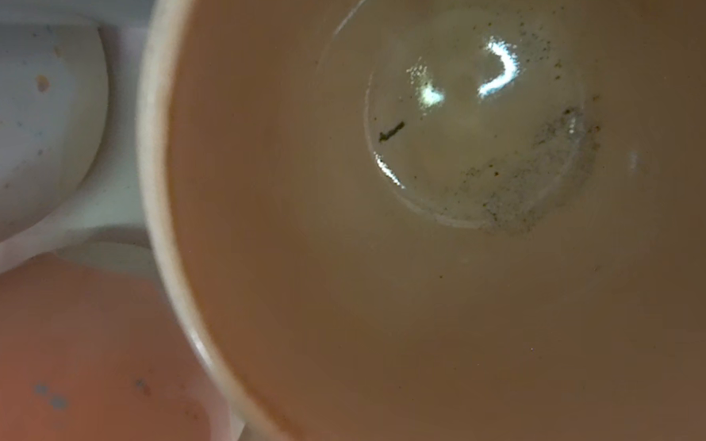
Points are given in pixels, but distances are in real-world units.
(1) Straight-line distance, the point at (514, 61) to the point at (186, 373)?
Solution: ~0.100 m.
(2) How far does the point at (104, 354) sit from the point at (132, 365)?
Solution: ~0.006 m.
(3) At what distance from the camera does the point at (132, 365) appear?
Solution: ~0.111 m.
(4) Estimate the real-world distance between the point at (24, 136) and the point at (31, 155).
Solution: ~0.006 m.
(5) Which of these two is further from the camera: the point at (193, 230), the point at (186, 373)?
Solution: The point at (186, 373).
